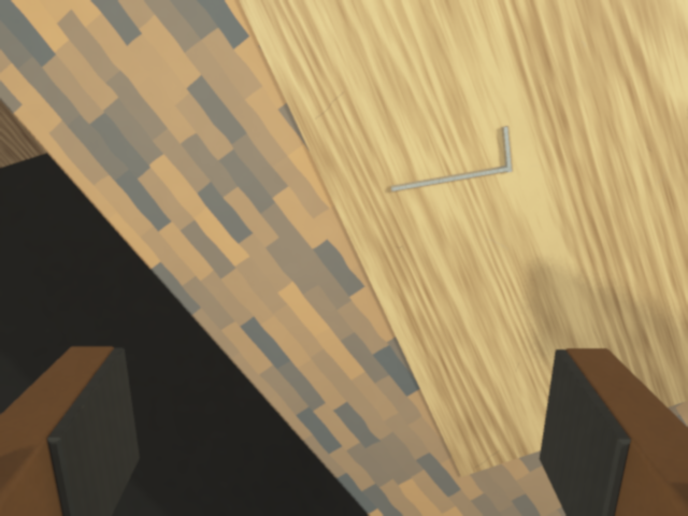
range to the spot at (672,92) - 32.2 centimeters
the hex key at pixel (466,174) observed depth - 33.7 centimeters
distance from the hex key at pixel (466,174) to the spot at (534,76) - 6.4 centimeters
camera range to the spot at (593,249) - 35.3 centimeters
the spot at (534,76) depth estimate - 32.1 centimeters
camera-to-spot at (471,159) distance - 33.7 centimeters
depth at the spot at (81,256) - 87.1 centimeters
